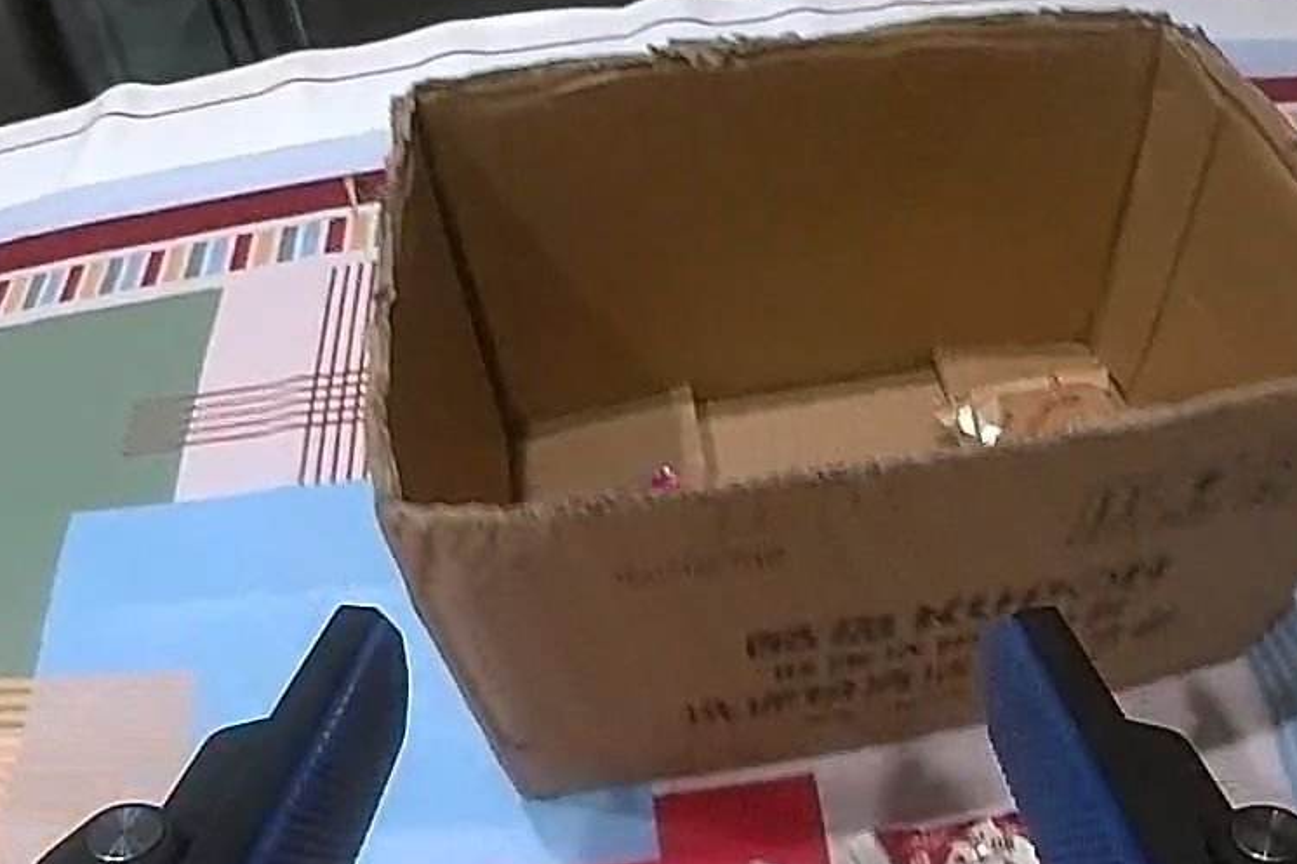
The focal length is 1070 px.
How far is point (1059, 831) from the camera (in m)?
0.09
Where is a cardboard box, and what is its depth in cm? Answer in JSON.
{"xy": [798, 270], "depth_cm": 34.4}
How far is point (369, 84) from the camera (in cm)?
57.6
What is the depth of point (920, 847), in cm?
26.0
